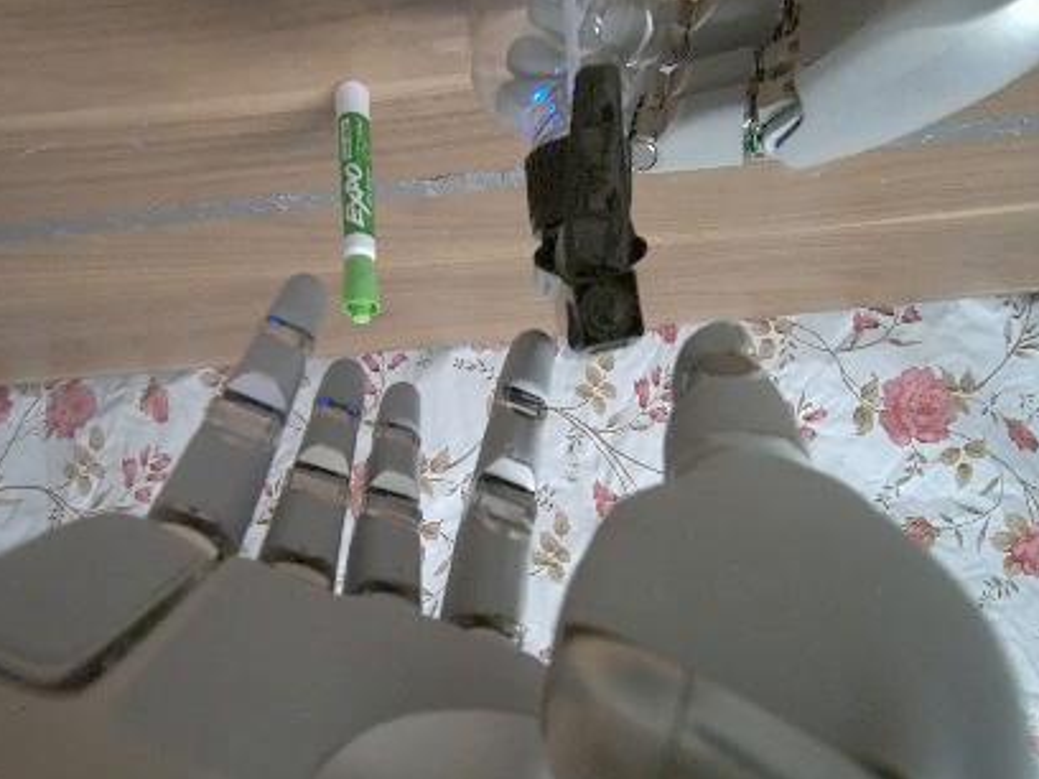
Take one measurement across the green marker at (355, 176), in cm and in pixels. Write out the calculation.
Real span: about 12.2 cm
Edges: (352, 82), (361, 324)
Span in the image = sqrt((361 - 352)^2 + (324 - 82)^2) = 242 px
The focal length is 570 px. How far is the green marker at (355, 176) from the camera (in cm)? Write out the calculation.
Depth = focal length * real span / span in the image = 570 * 12.2 / 242 = 28.7 cm
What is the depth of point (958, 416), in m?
0.616
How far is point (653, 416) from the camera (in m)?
0.630
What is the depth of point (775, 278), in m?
0.549
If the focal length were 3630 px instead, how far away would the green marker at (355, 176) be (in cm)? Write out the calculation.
Depth = focal length * real span / span in the image = 3630 * 12.2 / 242 = 183.0 cm
